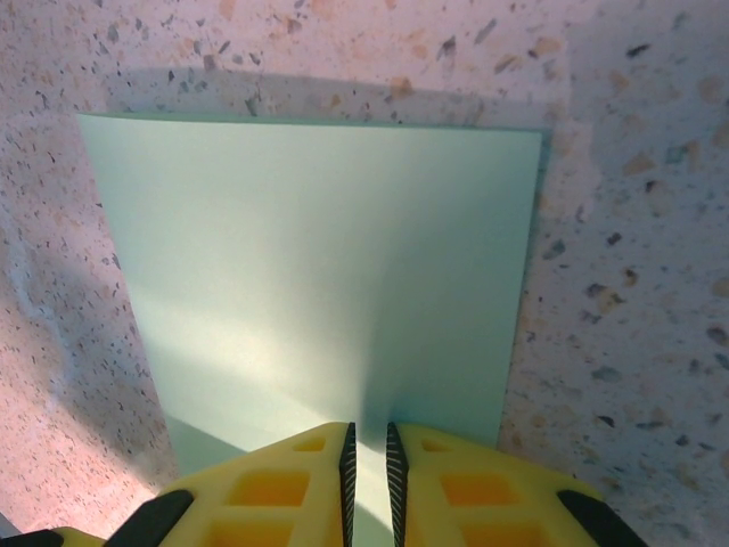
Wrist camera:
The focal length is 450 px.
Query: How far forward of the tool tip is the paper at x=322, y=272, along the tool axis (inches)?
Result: 0.4
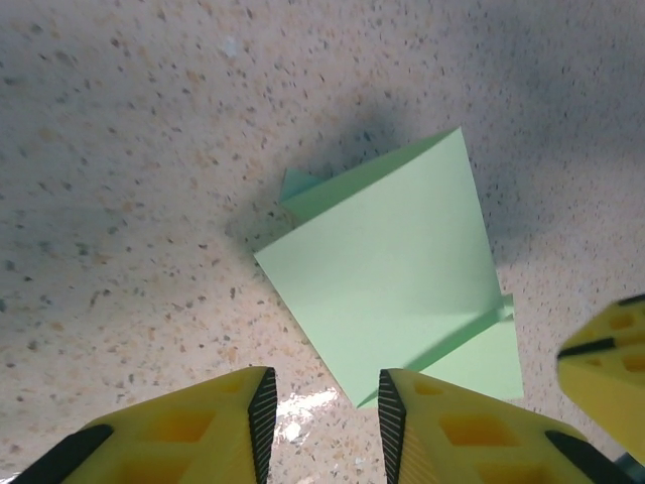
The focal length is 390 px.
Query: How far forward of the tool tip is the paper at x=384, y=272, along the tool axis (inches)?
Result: 3.0
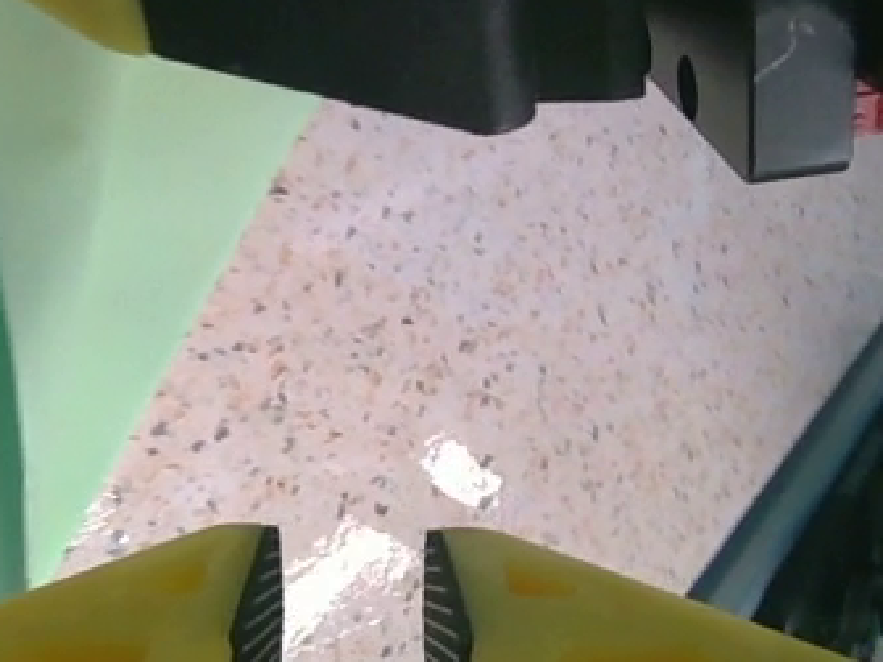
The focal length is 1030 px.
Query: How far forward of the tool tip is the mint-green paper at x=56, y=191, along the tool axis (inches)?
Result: 2.2
